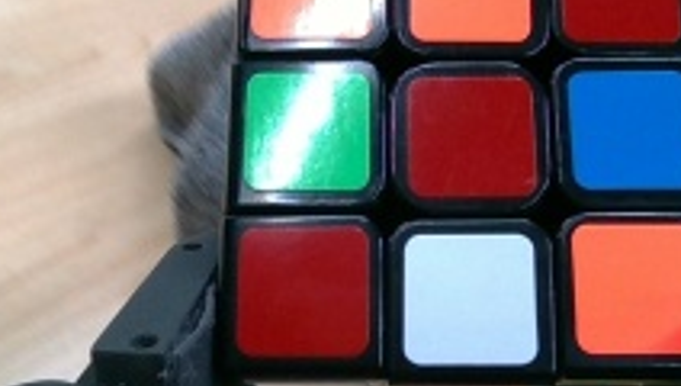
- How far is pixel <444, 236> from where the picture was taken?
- roughly 8.5 cm
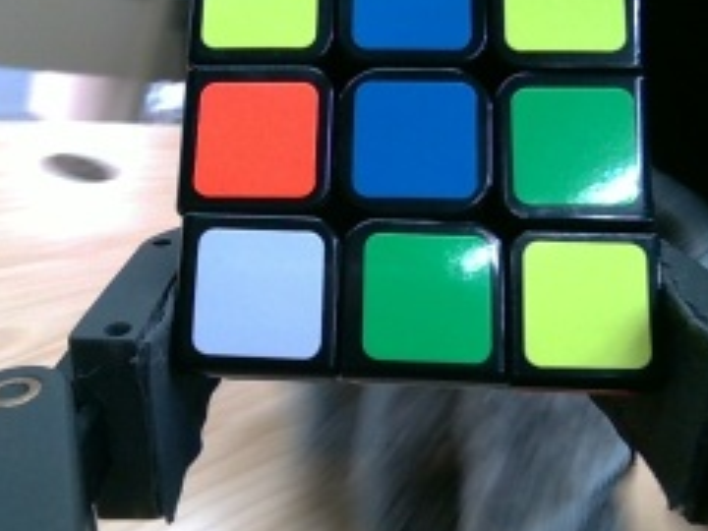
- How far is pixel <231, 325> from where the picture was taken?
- roughly 7.9 cm
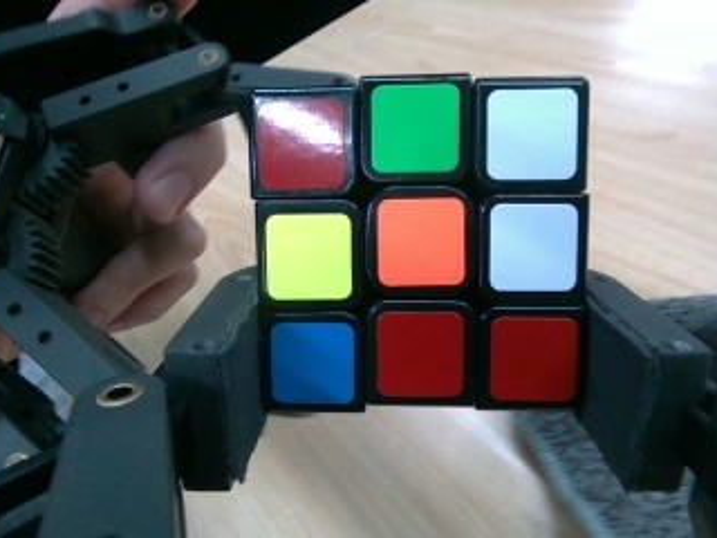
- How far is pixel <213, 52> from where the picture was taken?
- roughly 13.2 cm
